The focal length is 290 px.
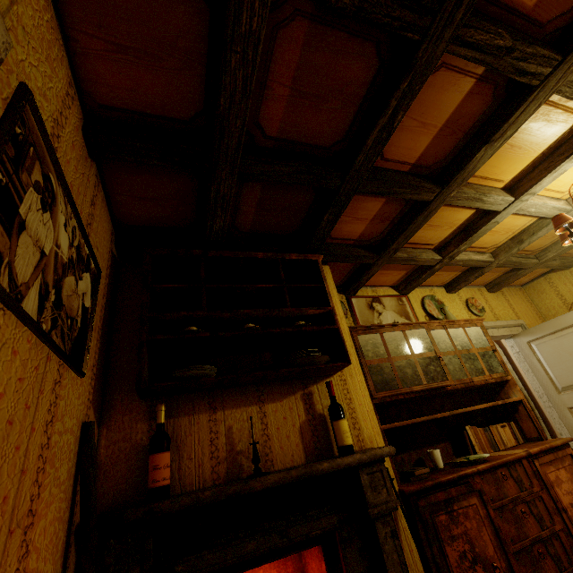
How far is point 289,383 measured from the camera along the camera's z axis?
2113 mm

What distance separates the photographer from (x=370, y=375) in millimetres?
2467

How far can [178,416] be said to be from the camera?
1789mm

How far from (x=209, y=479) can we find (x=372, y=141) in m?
2.20

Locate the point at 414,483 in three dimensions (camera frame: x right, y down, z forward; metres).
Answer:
(0.92, 1.42, 2.07)

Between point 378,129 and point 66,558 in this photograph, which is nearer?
point 66,558

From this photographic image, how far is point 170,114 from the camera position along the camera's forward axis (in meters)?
1.48

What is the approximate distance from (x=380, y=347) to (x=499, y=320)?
8.61ft

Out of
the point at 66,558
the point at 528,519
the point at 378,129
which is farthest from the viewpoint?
the point at 528,519

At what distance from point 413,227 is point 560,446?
2.32 m

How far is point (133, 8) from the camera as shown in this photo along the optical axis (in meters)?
1.12

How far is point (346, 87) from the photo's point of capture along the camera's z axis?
153 cm

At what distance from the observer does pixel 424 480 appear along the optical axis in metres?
2.08

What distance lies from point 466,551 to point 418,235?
245 cm

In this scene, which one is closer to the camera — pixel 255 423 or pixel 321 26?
pixel 321 26

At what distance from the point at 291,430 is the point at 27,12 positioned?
2263 mm

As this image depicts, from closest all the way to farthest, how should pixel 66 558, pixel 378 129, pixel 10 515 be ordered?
pixel 10 515 → pixel 66 558 → pixel 378 129

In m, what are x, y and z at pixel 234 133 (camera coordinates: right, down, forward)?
(-0.27, -0.80, 1.50)

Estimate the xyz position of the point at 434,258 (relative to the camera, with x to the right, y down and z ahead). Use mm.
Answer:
(1612, -307, 3117)

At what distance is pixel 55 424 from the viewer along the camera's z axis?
107 cm

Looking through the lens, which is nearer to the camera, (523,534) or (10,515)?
(10,515)

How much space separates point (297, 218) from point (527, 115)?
1.57 m

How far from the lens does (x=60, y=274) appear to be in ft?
3.61
